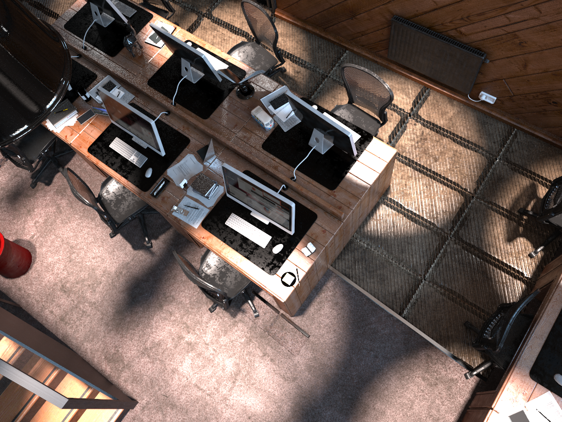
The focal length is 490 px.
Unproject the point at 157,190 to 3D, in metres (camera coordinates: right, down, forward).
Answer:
(-1.16, -0.19, 4.60)

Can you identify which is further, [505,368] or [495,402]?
[505,368]

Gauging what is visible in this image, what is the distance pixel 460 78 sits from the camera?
16.7ft

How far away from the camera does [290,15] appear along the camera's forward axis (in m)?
6.07

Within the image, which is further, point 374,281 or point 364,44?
point 364,44

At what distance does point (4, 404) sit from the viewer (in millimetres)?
4094

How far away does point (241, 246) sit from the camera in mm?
4290

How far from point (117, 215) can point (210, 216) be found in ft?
3.57

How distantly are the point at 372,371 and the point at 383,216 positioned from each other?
154cm

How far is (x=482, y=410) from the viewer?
3774 millimetres

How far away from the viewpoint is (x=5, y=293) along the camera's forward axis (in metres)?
5.20

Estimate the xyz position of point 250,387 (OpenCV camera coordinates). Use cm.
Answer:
(-28, 165, 455)

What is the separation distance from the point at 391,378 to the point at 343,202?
5.47ft

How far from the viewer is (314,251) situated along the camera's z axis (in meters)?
4.19

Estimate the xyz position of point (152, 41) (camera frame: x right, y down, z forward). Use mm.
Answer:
(-1396, -1845, 5302)

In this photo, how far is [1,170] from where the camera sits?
580 cm

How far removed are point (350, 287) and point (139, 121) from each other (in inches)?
100.0

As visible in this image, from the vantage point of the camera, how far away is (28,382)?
3337mm

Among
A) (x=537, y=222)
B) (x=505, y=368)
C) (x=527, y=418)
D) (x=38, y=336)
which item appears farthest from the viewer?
(x=537, y=222)

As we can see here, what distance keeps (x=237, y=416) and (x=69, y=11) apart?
4804mm

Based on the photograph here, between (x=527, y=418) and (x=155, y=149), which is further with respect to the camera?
(x=155, y=149)

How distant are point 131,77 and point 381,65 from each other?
2.83 metres

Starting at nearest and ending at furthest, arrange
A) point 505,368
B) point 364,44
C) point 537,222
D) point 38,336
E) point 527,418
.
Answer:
point 527,418, point 505,368, point 38,336, point 537,222, point 364,44
